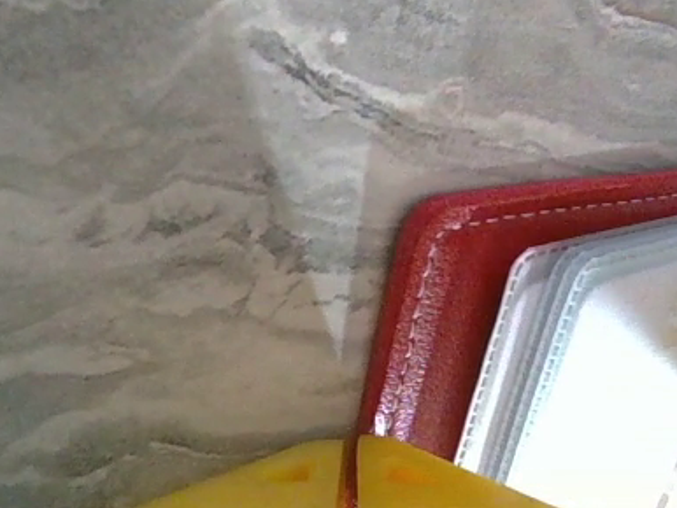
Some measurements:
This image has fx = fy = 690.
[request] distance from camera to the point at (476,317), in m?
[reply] approximately 0.093 m
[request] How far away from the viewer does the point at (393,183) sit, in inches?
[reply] approximately 3.0 in
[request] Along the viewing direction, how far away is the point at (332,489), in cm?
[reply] approximately 7.5 cm
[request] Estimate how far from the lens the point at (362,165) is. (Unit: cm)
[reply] approximately 7.3 cm
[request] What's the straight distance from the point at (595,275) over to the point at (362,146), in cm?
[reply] approximately 4.3 cm
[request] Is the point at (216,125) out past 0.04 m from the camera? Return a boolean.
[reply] true
